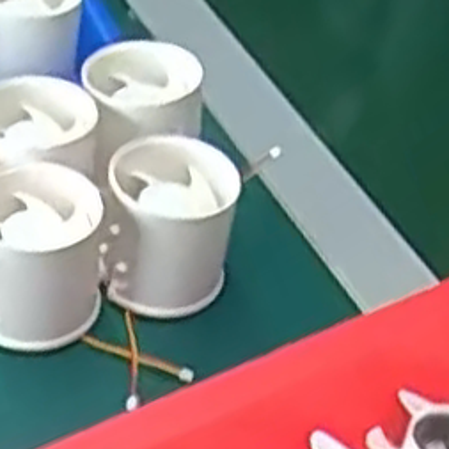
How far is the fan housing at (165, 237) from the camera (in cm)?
48.0
